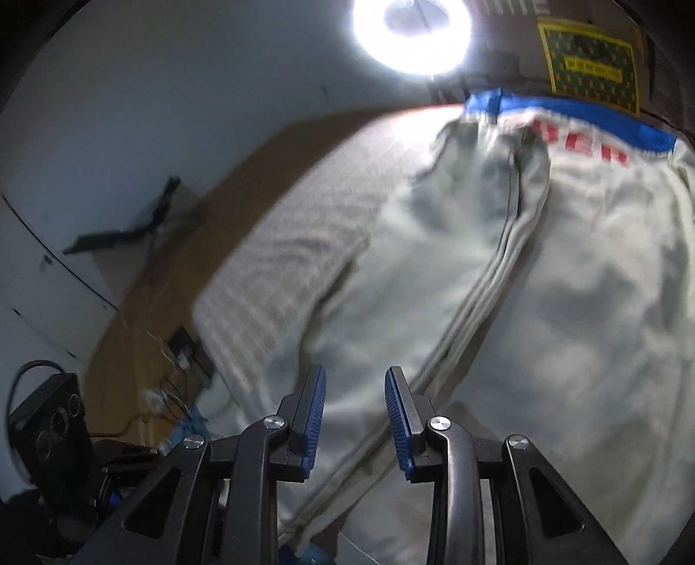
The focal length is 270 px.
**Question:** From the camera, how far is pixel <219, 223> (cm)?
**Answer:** About 139.6 cm.

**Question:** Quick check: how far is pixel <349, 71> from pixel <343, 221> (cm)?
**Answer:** About 188.6 cm.

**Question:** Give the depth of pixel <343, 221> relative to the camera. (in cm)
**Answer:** About 29.6 cm.

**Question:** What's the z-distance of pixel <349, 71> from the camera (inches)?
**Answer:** About 54.7 in.

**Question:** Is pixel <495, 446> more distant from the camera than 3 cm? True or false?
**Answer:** True.

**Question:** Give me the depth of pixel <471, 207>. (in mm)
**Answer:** About 209 mm.

